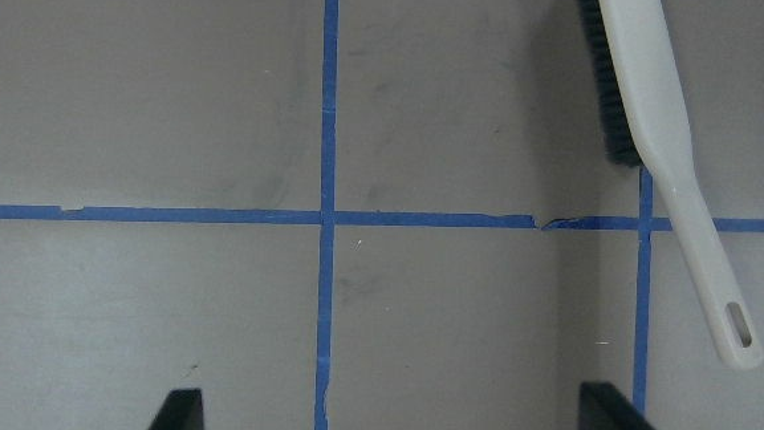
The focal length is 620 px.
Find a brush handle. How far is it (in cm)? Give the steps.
Location: (727, 315)
Opposite edges: (692, 279), (729, 266)
Size in pixels = √((729 − 692)² + (279 − 266)²) = 39 px
Physical size ≈ 2.3 cm
Distance = focal length × physical size ÷ size in pixels = 620 × 2.3 ÷ 39 = 36.6 cm
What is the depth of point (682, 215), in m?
0.391
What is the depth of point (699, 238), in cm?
38.5
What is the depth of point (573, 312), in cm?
45.4
